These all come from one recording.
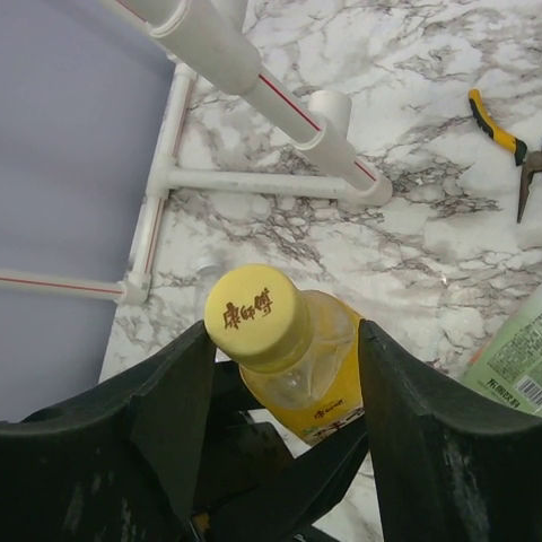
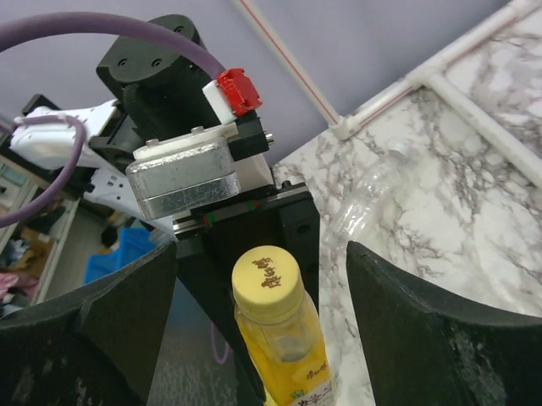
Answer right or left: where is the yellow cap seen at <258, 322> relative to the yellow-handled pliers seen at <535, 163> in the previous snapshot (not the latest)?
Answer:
Left
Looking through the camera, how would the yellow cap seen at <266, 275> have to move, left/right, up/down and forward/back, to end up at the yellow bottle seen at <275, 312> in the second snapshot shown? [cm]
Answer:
0.4 centimetres to the right; 1.4 centimetres down; 0.4 centimetres back
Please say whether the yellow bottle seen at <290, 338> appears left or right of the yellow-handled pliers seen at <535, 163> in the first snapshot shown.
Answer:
Left
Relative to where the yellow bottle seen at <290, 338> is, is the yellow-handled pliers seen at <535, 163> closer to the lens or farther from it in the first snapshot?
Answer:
Farther
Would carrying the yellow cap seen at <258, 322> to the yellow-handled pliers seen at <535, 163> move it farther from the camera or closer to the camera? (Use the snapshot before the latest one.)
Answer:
Farther
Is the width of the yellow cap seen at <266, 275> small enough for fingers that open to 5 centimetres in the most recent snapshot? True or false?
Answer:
True
